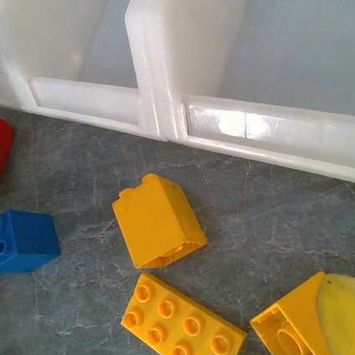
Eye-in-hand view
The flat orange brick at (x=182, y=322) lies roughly 90 millimeters from the fingertips.
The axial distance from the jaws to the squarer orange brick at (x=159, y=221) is 69 millimeters.
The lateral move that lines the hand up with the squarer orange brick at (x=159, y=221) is 4 millimeters to the right.
